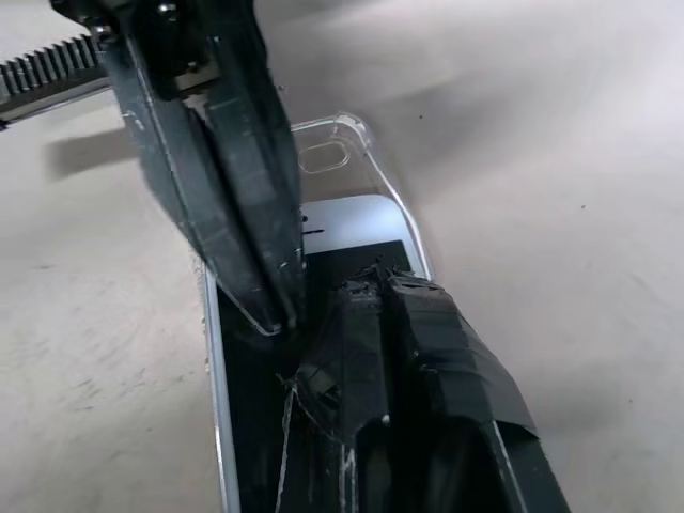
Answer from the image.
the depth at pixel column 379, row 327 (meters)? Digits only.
0.072
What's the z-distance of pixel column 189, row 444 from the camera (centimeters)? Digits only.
9.9
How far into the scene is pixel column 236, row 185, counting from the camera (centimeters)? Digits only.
8.6
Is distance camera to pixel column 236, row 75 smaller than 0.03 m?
No.
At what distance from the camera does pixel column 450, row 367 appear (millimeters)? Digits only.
61
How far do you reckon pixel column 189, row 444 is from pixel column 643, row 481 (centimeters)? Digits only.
10.8
